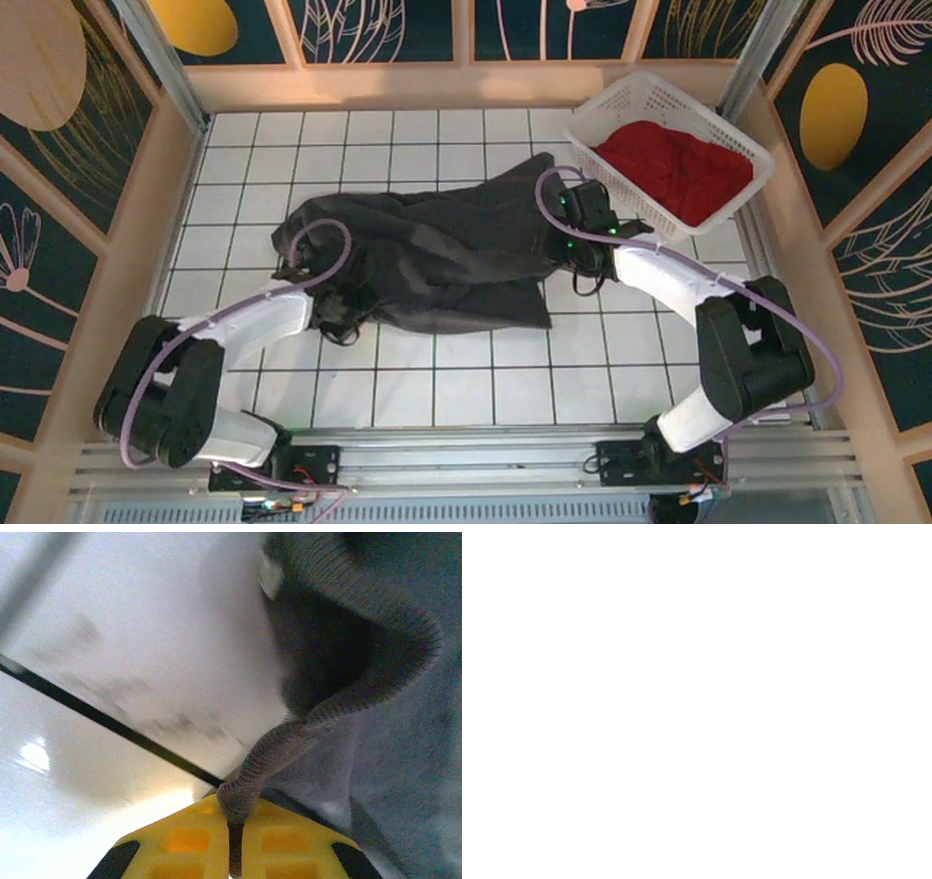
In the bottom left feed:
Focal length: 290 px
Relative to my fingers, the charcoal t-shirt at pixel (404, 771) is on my right.
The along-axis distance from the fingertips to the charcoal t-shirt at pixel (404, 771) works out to 3.0 centimeters.
